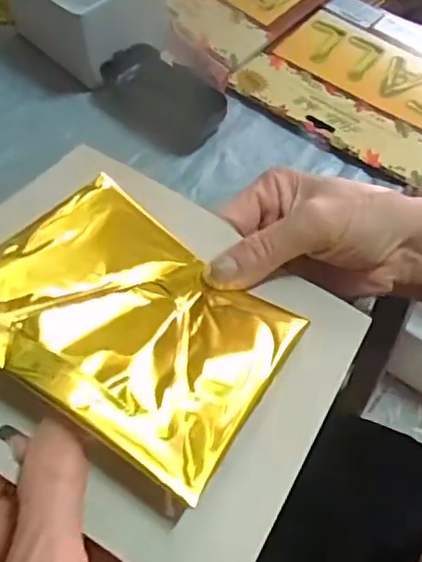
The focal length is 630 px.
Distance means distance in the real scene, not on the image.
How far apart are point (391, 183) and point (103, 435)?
297 millimetres

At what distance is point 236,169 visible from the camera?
1.560 feet

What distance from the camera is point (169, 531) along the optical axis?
255mm

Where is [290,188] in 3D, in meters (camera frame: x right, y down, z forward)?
(0.046, -0.053, 0.354)

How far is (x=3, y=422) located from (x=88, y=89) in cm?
34.5

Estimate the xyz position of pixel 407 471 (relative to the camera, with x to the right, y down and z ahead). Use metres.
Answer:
(0.170, 0.163, 0.552)

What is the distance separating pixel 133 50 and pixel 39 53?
3.97 inches

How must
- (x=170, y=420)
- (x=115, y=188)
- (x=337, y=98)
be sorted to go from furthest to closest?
(x=337, y=98) > (x=115, y=188) > (x=170, y=420)

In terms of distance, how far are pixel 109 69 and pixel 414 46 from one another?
264 millimetres

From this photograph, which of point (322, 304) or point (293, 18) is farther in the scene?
point (293, 18)

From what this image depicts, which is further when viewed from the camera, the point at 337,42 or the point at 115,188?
the point at 337,42

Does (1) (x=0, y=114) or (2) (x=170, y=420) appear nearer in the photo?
(2) (x=170, y=420)

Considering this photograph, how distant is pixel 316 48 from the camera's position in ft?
1.729

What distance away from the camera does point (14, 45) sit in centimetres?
56.2

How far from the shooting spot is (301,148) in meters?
0.484

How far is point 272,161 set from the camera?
48.1 cm

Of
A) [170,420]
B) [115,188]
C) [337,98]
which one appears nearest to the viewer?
[170,420]

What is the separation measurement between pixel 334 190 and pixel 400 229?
4.1 cm

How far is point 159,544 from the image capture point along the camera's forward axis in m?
0.252

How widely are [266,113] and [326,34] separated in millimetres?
106

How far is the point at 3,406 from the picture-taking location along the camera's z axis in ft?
0.884

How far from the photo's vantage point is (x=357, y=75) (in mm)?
506

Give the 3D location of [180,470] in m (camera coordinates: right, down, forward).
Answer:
(-0.011, 0.071, 0.248)
